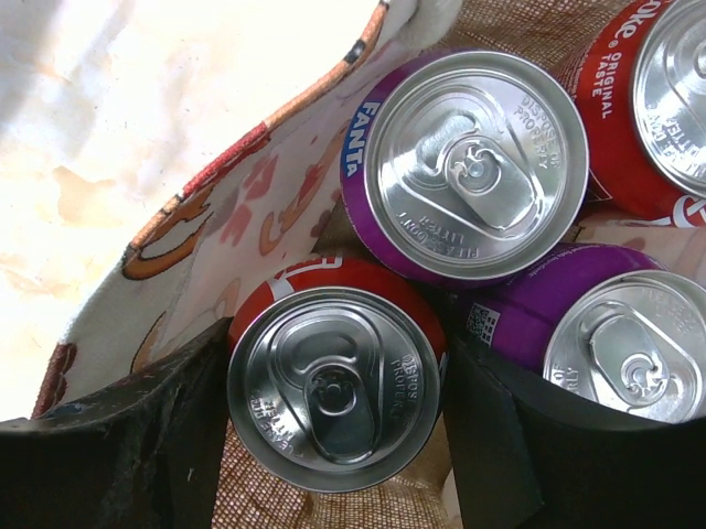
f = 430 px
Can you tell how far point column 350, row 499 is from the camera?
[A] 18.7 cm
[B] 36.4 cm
A
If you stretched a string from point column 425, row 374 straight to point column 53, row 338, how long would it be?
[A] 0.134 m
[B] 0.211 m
B
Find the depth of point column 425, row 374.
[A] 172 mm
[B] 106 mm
B
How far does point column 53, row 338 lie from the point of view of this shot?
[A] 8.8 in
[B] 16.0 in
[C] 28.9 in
A
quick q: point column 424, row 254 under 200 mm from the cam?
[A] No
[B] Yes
B
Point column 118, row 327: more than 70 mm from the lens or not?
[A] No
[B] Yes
B
